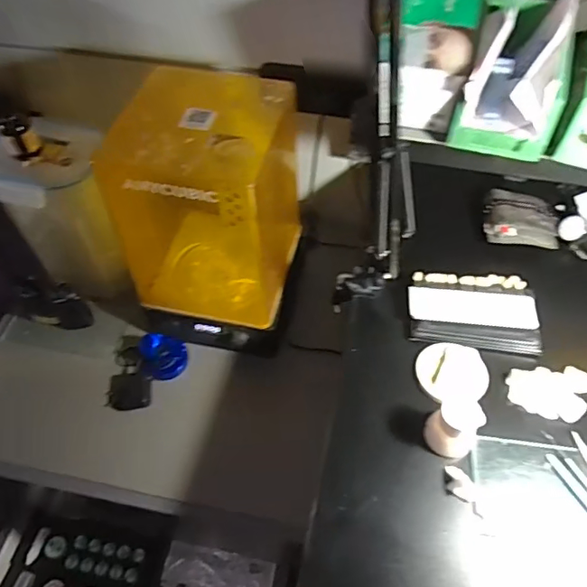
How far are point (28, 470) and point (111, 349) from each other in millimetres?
214

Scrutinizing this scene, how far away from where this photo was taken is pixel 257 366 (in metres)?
0.88

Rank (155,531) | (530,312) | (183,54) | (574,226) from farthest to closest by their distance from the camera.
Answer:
(155,531)
(183,54)
(574,226)
(530,312)

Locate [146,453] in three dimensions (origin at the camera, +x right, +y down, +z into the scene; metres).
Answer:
(-0.221, 0.242, 0.785)

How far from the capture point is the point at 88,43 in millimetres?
816

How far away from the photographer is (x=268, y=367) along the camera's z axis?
2.954ft

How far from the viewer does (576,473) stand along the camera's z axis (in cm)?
54.6

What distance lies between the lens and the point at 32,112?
897 mm

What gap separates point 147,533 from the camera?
951 mm

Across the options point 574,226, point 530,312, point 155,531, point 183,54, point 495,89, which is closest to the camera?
point 495,89

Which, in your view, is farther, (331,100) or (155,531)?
(155,531)

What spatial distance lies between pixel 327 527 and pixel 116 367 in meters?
0.48

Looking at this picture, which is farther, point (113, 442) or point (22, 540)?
point (22, 540)

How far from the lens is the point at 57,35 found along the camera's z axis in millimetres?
800

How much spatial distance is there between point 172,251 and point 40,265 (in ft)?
0.71

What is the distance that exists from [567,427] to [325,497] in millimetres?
283

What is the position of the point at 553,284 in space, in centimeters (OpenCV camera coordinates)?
(37.8, -1.2, 75.0)

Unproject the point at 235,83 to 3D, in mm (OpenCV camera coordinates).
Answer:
(-77, -276, 678)

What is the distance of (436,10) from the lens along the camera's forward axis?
22.76 inches

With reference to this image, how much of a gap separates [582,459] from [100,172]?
0.63 meters

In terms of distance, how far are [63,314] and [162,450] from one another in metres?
0.28

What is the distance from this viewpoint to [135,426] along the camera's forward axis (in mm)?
801
